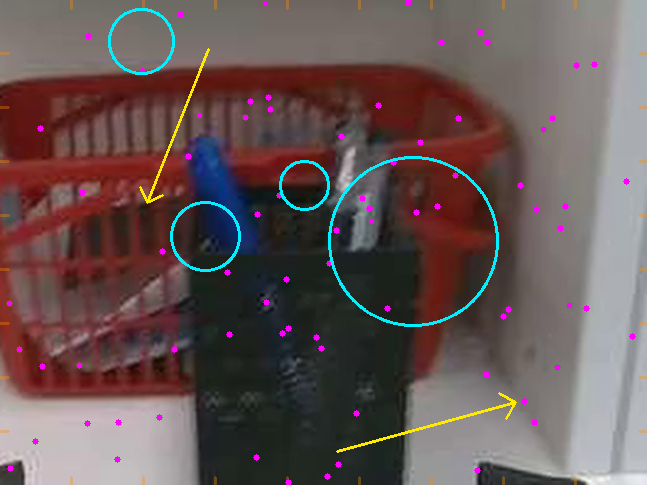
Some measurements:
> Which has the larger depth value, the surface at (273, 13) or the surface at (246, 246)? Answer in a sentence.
Of the surface at (273, 13) and the surface at (246, 246), the one with the larger depth is the surface at (273, 13).
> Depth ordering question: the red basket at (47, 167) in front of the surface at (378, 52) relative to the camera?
yes
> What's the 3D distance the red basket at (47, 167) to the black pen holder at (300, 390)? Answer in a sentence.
The segment joining the red basket at (47, 167) and the black pen holder at (300, 390) has a length of 5.2 inches.
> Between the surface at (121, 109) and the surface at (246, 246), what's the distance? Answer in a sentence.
Taking depth into account, the surface at (121, 109) and the surface at (246, 246) are 8.6 inches apart.
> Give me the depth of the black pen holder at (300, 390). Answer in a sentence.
The camera sees the black pen holder at (300, 390) at a depth of 12.3 inches.
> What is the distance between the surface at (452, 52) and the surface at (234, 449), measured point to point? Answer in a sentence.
The segment joining the surface at (452, 52) and the surface at (234, 449) has a length of 10.8 inches.
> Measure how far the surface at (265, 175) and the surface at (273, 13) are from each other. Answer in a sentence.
Measured in 3D, the distance from the surface at (265, 175) to the surface at (273, 13) is 7.7 inches.
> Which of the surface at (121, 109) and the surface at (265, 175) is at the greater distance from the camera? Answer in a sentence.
Depth comparison of the surface at (121, 109) and the surface at (265, 175): the farther is the surface at (121, 109).
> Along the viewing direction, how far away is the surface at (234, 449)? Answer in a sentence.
The range from the camera to the surface at (234, 449) is 12.5 inches.
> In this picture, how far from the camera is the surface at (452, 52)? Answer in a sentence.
Measured from the camera, the surface at (452, 52) is 20.2 inches away.
